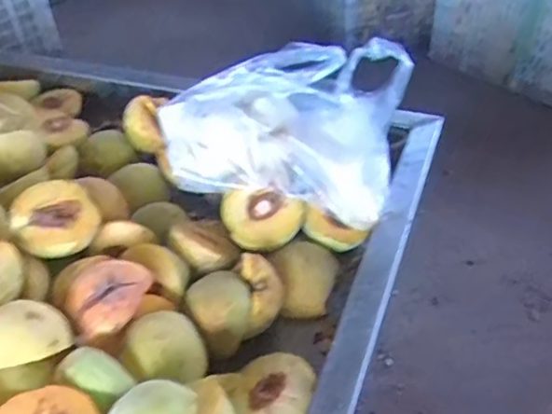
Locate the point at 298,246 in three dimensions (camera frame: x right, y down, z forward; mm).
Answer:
(19, 32, 466)

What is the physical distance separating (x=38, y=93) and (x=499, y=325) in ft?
2.335

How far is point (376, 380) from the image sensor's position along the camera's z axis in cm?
80.8

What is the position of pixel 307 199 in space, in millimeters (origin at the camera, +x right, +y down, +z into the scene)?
(26, -7, 476)

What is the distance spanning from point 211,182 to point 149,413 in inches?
8.60

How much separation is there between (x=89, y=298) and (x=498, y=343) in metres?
0.642

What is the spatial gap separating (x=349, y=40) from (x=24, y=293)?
3.837 ft

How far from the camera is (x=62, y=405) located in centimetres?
34.9

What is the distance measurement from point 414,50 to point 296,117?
3.398 ft

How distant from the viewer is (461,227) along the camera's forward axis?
37.22 inches

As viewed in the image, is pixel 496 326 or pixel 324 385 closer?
pixel 324 385

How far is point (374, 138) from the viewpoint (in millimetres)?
479

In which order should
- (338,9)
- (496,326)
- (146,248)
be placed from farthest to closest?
(338,9), (496,326), (146,248)

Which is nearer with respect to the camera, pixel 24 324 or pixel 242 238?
pixel 24 324

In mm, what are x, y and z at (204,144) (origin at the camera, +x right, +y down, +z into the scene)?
(-60, -53, 479)

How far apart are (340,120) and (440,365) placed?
0.496 m

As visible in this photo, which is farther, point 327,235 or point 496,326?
point 496,326

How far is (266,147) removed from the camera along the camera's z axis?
1.564ft

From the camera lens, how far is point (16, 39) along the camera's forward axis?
63.67 inches

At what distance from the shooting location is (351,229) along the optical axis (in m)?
0.472

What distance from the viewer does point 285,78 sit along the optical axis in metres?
0.485

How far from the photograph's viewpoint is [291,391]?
375 millimetres

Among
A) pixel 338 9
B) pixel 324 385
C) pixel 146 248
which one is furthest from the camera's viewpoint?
pixel 338 9
